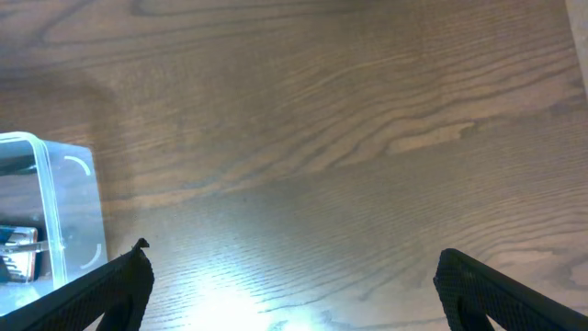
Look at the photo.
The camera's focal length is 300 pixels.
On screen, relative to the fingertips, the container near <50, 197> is higher.
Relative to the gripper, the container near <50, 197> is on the left.
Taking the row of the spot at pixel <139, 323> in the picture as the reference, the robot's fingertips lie above it.
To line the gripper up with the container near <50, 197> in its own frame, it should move 237 millimeters to the left and 78 millimeters down.
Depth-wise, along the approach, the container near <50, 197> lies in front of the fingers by 175 millimeters.
